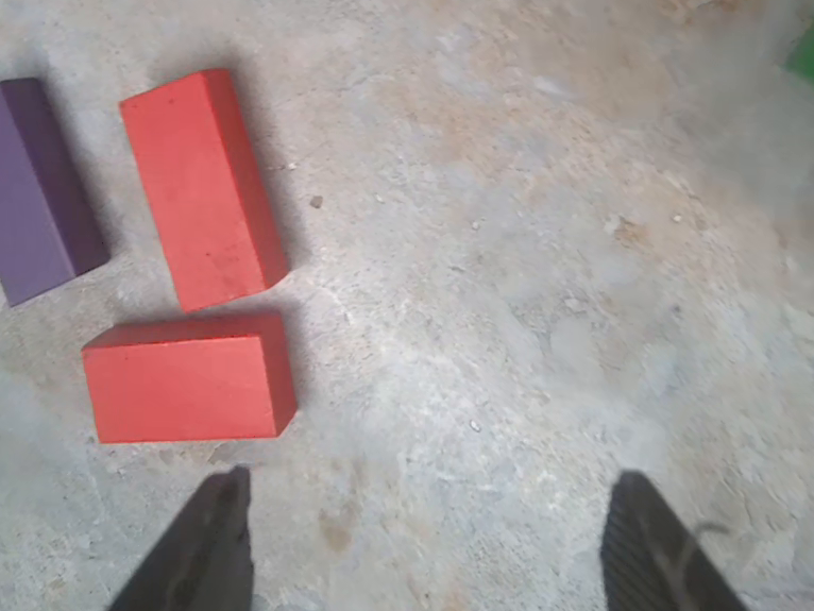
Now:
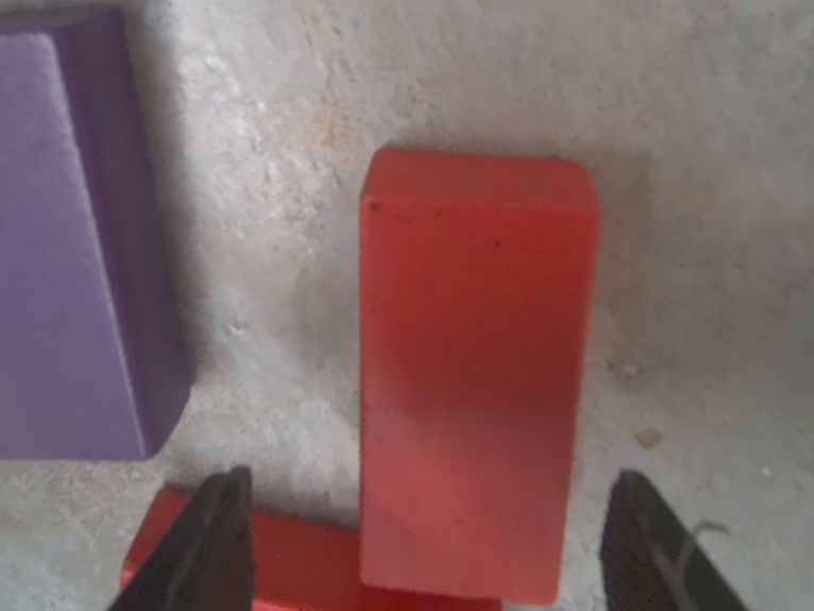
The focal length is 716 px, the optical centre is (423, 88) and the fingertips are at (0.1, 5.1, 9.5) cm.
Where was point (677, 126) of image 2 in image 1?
[258, 35]
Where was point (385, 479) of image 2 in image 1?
[174, 249]
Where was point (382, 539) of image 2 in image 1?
[183, 281]
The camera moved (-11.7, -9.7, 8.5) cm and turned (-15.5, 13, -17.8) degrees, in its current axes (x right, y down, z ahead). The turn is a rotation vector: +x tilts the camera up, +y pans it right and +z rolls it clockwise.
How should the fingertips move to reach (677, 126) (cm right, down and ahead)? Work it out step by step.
In image 1: (258, 35)
Lens distortion: small
Corrected for the turn = (258, 35) rotated by (15.5, -13, 17.8) degrees = (118, -265)
Disparity in x = 118 - 677 = -559 px
Pixels from centre = 118 - 423 = -305 px
Depth = (focal length · move right - pixels from centre · move ahead) / disparity = (716 · (-11.7) - (-305) · 8.5) / (-559) = (-8377.2 - (-2592.5)) / (-559) = -5784.7 / (-559) = 10.3 cm
Right of the camera = (x - centre x) · depth / focal length = (677 - 423) · 10.3 / 716 = 3.7 cm
Down from the camera = (y - centre y) · depth / focal length = (126 - 88) · 10.3 / 716 = 0.5 cm
From the fingertips = (right, down, depth) - fingertips = (3.7, 0.5, 10.3) - (0.1, 5.1, 9.5) = (3.6, -4.6, 0.8) cm
Between the fingers? no
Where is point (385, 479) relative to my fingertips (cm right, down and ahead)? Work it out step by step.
In image 1: (174, 249)
Lens distortion: small
Corrected for the turn = (174, 249) rotated by (15.5, -13, 17.8) degrees = (-34, -58)
Disparity in y = -58 - 479 = -537 px
Pixels from centre = -58 - 88 = -146 px
Depth = (focal length · move down - pixels from centre · move ahead) / disparity = (716 · (-9.7) - (-146) · 8.5) / (-537) = (-6945.2 - (-1241)) / (-537) = -5704.2 / (-537) = 10.6 cm
Right of the camera ≈ -0.6 cm
Down from the camera ≈ 5.4 cm
From the fingertips = (right, down, depth) - fingertips = (-0.6, 5.4, 10.6) - (0.1, 5.1, 9.5) = (-0.7, 0.3, 1.1) cm
Between the fingers? maybe
